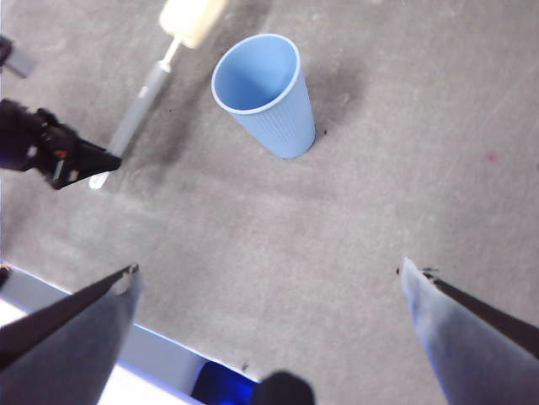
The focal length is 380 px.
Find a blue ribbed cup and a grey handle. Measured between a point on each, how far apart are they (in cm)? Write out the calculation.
Blue ribbed cup: pixel (258, 84), depth ≈ 38.8 cm
Grey handle: pixel (141, 105), depth ≈ 48.7 cm
Gap across the image ≈ 15.5 cm
Depth gap = 48.7 - 38.8 = 9.9 cm
Straight-line distance = √(gap across the image² + depth gap²) = √(15.5² + 9.9²) = 18.4 cm
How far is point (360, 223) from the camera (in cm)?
36.0
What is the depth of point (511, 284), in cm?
30.1
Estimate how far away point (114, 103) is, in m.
0.54
